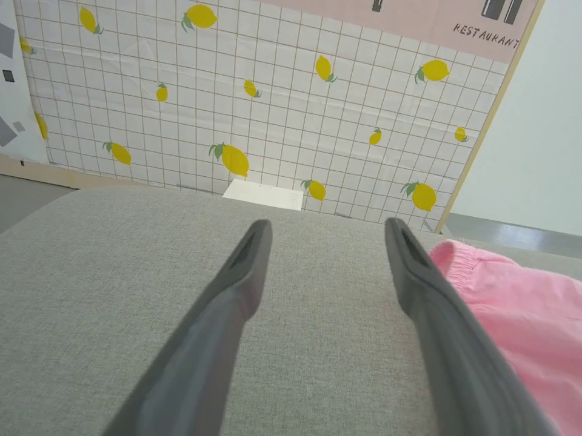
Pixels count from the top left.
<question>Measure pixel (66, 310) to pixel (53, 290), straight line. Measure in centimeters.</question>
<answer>About 2.8 cm apart.</answer>
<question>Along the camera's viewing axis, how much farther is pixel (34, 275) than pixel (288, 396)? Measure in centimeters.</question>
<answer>Looks like 6.8 cm.</answer>
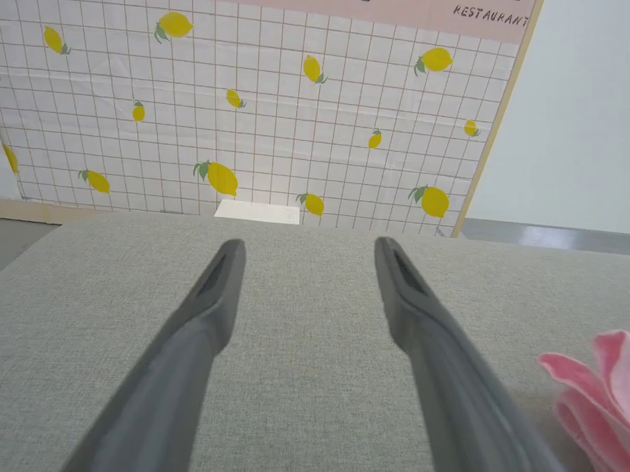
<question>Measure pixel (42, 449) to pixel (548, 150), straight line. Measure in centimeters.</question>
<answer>About 131.9 cm apart.</answer>
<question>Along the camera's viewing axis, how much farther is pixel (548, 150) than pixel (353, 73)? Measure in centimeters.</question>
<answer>Looks like 29.8 cm.</answer>
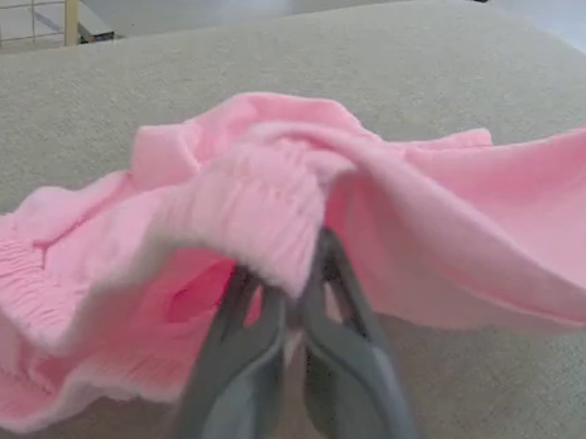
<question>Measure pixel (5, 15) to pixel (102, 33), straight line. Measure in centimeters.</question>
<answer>About 16.2 cm apart.</answer>
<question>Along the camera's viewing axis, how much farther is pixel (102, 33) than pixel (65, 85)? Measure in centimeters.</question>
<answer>Looks like 59.8 cm.</answer>
